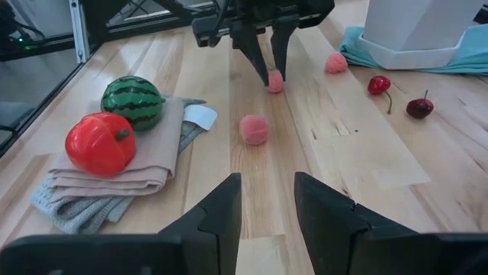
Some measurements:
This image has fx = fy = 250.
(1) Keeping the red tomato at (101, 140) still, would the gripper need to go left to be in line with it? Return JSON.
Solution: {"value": true}
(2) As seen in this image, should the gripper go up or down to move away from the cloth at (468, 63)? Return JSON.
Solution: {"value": "down"}
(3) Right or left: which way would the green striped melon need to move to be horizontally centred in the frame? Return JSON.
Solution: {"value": "right"}
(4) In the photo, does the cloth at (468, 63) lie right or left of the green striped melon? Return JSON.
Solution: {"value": "right"}
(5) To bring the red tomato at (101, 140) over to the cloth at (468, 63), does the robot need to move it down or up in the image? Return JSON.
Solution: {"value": "up"}
